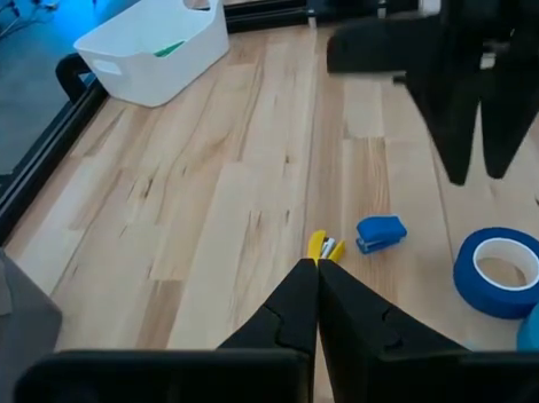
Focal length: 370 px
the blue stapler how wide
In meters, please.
Roughly 0.027 meters
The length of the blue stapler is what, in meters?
Roughly 0.038 meters
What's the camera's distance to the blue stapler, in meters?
Roughly 0.298 meters
